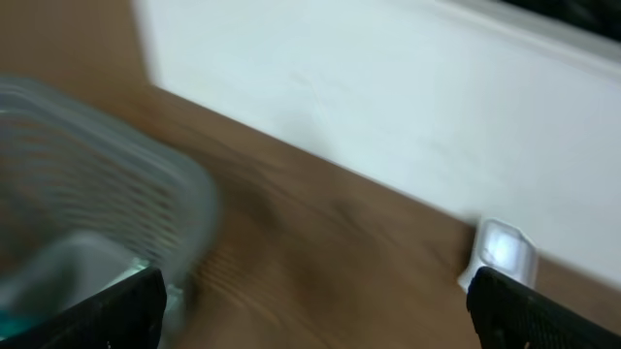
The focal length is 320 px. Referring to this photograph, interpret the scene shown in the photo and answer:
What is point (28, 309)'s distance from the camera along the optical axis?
397mm

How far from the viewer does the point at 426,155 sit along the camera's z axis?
1.925 ft

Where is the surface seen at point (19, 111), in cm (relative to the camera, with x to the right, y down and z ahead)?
(-29.3, -6.4, 31.2)

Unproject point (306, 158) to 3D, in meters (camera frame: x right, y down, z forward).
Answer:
(-0.015, -0.036, 0.699)

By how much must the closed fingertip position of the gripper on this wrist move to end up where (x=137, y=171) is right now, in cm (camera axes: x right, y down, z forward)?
(-16.9, -3.7, 20.8)

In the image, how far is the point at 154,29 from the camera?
0.65 meters

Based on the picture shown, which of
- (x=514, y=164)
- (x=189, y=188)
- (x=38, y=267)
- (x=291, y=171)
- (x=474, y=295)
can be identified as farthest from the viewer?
(x=291, y=171)

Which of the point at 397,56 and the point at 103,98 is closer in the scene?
the point at 397,56

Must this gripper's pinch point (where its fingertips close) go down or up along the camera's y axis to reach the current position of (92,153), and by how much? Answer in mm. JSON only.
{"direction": "up", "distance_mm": 55}

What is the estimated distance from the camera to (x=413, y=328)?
507 mm

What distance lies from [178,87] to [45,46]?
12.89 inches

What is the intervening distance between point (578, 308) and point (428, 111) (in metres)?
0.47

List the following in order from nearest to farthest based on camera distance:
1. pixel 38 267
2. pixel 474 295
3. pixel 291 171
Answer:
pixel 474 295, pixel 38 267, pixel 291 171

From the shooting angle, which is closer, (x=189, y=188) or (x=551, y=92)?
(x=189, y=188)

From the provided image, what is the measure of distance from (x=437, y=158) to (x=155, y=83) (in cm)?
66.9

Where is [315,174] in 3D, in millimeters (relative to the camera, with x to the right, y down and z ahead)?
(7, 0, 674)

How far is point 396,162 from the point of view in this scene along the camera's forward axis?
625 mm

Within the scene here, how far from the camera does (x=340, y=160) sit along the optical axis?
684 millimetres

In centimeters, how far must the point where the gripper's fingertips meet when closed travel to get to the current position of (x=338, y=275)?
47.0

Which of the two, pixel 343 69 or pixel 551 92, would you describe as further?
pixel 343 69

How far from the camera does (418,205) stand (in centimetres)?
67.2

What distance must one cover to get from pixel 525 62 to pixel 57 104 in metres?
0.56

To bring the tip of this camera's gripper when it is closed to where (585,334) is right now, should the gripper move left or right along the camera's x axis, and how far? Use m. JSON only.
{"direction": "right", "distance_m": 0.053}

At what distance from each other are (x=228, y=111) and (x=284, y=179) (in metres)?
0.22

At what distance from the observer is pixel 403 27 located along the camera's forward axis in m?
0.46

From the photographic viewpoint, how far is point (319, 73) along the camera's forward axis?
22.27 inches
